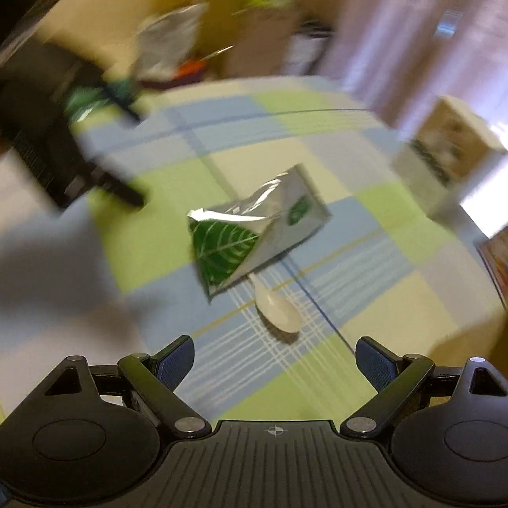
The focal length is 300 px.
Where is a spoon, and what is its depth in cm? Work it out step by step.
Position in the image: (279, 311)
Opposite edges: (254, 289), (299, 329)
Size in pixels = sqrt((299 - 254)^2 + (329 - 289)^2) = 60 px
Physical size: about 5.9 cm
Distance from the camera = focal length * physical size / size in pixels = 300 * 5.9 / 60 = 29.5 cm
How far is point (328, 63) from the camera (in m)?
1.303
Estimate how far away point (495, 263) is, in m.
0.429
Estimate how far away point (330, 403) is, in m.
0.250
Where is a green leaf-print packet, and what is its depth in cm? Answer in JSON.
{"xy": [235, 237], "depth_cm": 26.7}
